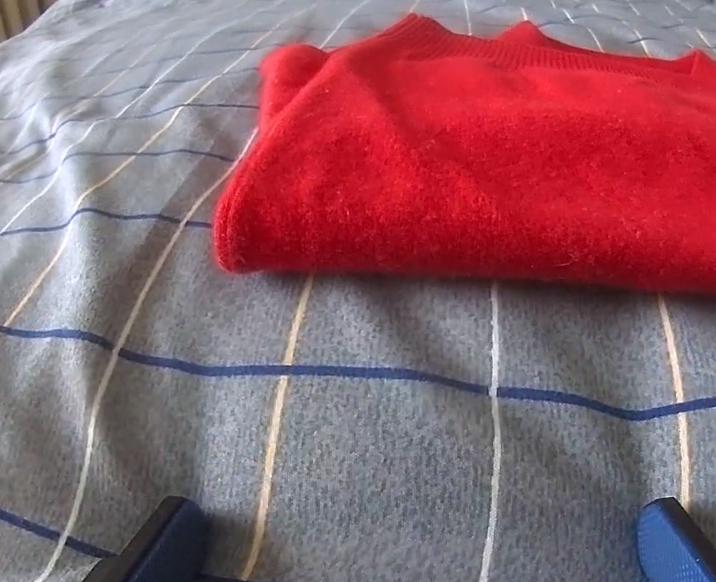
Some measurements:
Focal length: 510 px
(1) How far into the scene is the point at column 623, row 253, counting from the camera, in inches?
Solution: approximately 4.5 inches
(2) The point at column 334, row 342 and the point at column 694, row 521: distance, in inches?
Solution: approximately 3.3 inches
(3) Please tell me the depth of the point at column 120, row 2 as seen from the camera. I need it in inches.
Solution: approximately 30.4 inches
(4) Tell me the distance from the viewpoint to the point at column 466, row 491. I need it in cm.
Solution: approximately 8.7 centimetres
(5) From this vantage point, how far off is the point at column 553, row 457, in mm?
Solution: approximately 90 millimetres
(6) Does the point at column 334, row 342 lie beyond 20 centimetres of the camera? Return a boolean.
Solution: false
